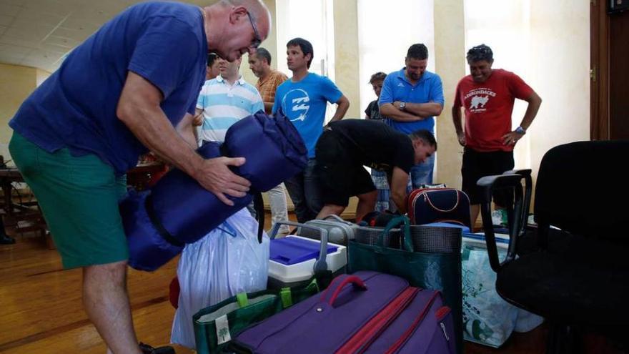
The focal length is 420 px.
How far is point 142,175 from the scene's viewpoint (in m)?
4.13

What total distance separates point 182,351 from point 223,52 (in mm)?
1045

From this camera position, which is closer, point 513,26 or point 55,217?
point 55,217

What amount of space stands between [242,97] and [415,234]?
1587 millimetres

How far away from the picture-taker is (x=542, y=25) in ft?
11.7

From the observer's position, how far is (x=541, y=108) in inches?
140

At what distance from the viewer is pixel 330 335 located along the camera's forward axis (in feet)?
2.86

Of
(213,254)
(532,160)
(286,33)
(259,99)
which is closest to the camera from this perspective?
(213,254)

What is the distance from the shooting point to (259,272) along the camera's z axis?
1.27 meters

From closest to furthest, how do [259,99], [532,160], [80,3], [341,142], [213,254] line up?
[213,254], [341,142], [259,99], [532,160], [80,3]

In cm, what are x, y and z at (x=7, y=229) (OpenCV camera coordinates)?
(-338, 57, 459)

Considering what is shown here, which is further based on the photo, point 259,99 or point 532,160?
point 532,160

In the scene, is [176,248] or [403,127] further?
[403,127]

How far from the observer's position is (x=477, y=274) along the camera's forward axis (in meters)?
1.48

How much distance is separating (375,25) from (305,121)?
1.89 metres

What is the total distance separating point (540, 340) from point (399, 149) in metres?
1.03

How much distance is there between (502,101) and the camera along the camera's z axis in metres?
2.78

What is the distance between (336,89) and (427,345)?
206 centimetres

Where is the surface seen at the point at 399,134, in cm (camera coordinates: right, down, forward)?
(44, -22, 216)

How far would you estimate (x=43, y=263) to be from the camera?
114 inches

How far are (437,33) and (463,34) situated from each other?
9.2 inches

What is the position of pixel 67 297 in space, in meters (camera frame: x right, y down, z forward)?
(-1.24, 0.61, 2.10)

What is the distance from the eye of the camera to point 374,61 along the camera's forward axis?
412 centimetres
